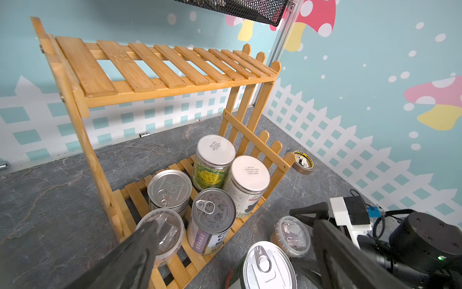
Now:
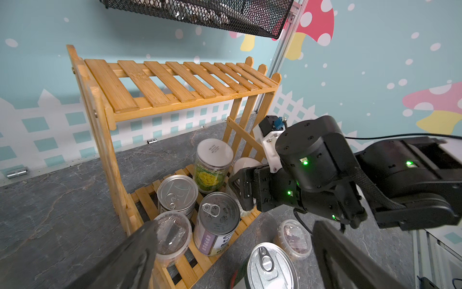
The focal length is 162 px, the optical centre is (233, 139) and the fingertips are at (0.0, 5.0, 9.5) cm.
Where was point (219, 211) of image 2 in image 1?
[214, 208]
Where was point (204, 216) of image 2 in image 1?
[198, 214]
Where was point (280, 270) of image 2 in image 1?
[278, 271]
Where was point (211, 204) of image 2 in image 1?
[205, 201]
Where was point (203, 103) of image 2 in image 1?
[195, 90]
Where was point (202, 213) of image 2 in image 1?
[195, 210]
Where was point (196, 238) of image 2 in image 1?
[190, 236]
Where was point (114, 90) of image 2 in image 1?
[88, 72]
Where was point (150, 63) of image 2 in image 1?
[135, 45]
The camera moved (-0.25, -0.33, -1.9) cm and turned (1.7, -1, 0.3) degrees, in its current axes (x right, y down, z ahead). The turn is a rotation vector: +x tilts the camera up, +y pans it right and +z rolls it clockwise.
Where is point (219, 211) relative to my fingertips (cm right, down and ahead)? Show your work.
Match in image 1: (214, 208)
Lens distortion: small
With the camera's turn undone = (214, 208) rotated by (-1.7, 1, -0.3) degrees = (217, 214)
Disparity in y = 214 − 211 = 3 px, too small to triangulate
Depth ≈ 28.5 cm
Right of the camera ≈ -2.5 cm
Down from the camera ≈ 11.8 cm
From the fingertips = (right, down, depth) − fingertips = (-2.5, 11.8, 28.5) − (0.0, 5.0, 9.5) = (-2.5, 6.8, 19.0) cm
Between the fingers? no
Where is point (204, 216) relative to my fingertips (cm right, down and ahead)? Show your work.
Match in image 1: (198, 214)
Lens distortion: small
With the camera's turn undone = (198, 214) rotated by (-1.7, 1, -0.3) degrees = (201, 220)
Disparity in y = 220 − 216 = 4 px, too small to triangulate
Depth ≈ 27.2 cm
Right of the camera ≈ -4.8 cm
Down from the camera ≈ 12.1 cm
From the fingertips = (right, down, depth) − fingertips = (-4.8, 12.1, 27.2) − (0.0, 5.0, 9.5) = (-4.8, 7.1, 17.7) cm
Between the fingers? no
